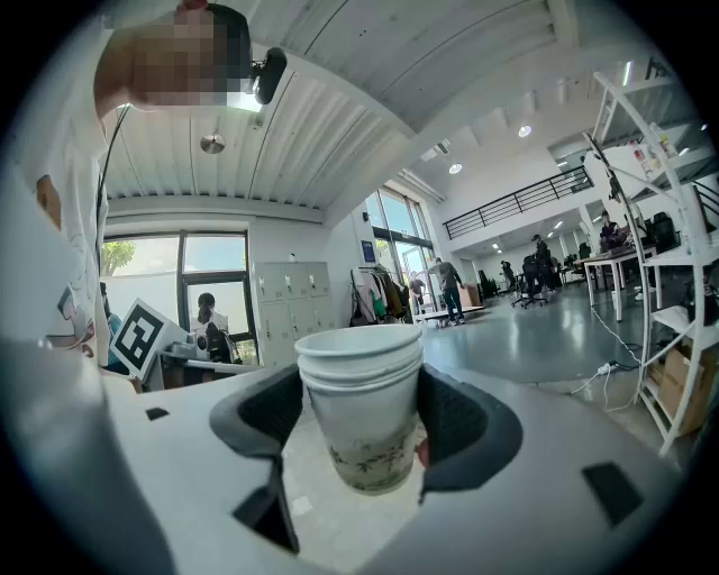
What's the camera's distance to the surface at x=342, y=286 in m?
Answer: 2.84 m
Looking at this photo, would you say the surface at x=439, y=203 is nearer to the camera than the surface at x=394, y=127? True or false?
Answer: false
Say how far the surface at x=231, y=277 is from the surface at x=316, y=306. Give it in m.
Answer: 1.30 m
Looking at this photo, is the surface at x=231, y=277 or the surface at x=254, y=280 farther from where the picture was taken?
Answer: the surface at x=231, y=277
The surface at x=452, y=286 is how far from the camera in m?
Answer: 3.74 m
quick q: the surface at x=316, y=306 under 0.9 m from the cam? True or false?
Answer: false
